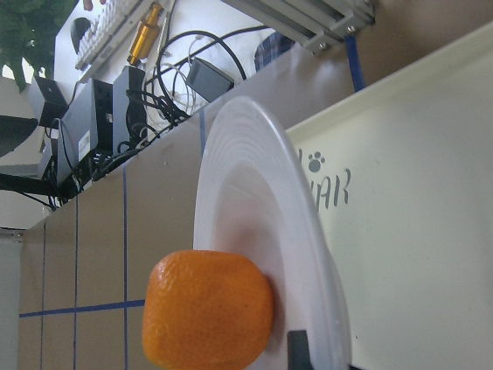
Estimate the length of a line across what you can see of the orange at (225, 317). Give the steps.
Physical size ≈ 6.3 cm
Opposite edges: (145, 306), (271, 324)
Apparent size = sqrt((271 - 145)^2 + (324 - 306)^2) = 127 px
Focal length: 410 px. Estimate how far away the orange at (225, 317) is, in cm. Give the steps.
Distance = focal length * physical size / apparent size = 410 * 6.3 / 127 = 20.3 cm
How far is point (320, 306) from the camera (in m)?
0.120
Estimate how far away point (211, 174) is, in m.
0.246
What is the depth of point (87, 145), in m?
0.897
